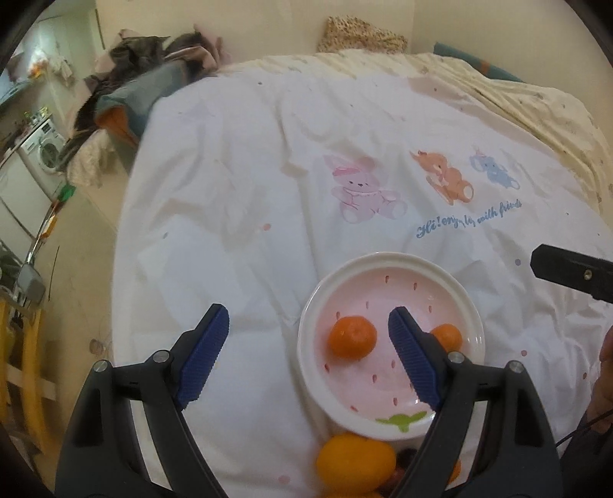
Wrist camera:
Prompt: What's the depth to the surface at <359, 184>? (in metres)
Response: 0.347 metres

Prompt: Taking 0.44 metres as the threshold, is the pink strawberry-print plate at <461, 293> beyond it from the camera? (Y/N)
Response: N

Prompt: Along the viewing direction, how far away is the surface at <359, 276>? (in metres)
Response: 0.251 metres

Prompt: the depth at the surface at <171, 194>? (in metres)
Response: 0.296 metres

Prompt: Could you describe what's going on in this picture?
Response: Two black gripper fingers with bluish pads reach over a bed-like surface covered in a white sheet printed with cartoon animals. Orange fruits sit on a round pink plate with a white rim, and more are close to the bottom edge. Clothes are piled in the background, and a washing machine is visible off to the left.

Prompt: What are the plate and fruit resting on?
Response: A white sheet with cartoon animals

